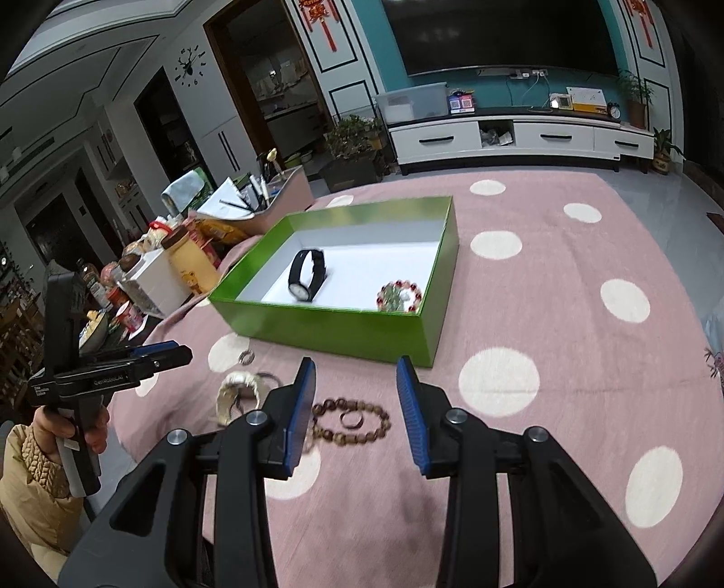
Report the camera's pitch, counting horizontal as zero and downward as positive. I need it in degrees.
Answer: 39°
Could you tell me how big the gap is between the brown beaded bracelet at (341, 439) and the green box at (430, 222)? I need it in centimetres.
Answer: 4.2 cm
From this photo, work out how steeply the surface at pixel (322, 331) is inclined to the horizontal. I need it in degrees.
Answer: 89°
